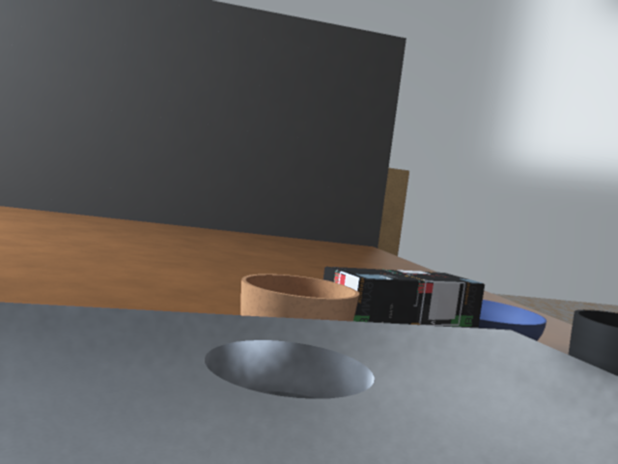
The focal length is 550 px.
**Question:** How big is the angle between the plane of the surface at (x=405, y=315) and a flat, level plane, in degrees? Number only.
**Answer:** 90

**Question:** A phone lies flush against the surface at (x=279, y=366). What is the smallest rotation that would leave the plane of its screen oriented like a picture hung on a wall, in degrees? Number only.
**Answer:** 0

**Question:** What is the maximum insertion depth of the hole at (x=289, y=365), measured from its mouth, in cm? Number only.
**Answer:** 1.7

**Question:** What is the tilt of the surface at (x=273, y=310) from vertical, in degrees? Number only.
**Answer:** 5

